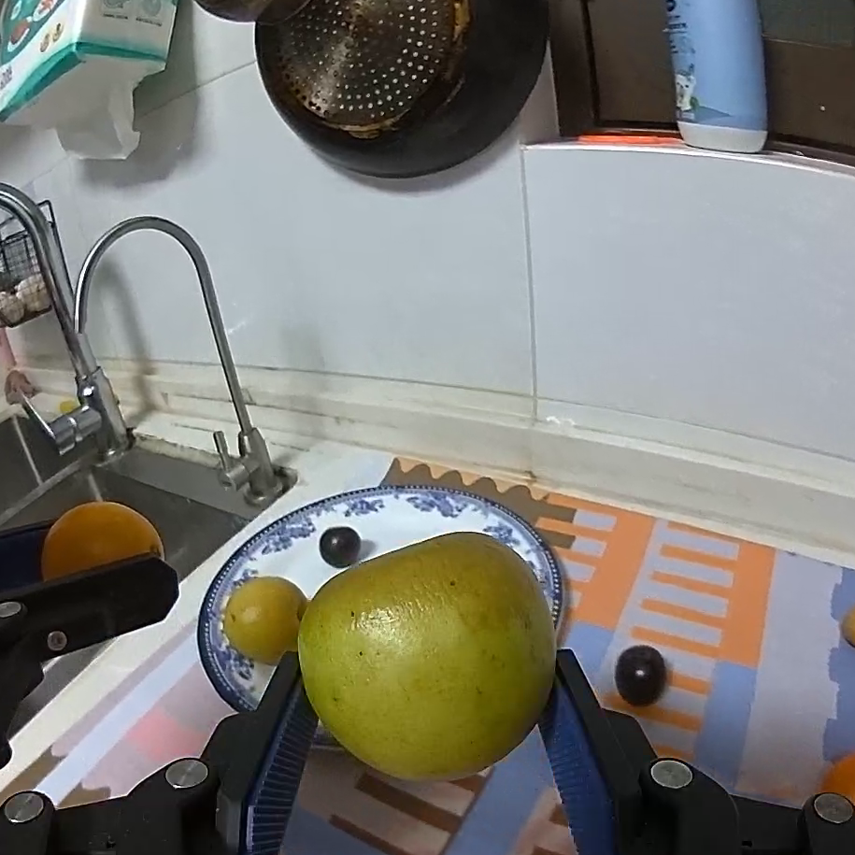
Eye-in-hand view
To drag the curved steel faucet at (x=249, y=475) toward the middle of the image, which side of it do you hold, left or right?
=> right
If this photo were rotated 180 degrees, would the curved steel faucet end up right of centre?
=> yes
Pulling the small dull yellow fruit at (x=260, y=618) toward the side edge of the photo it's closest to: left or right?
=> left
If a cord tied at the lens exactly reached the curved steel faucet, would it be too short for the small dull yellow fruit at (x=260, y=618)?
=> no
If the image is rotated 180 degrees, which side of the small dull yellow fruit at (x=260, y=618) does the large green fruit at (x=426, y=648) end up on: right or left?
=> left
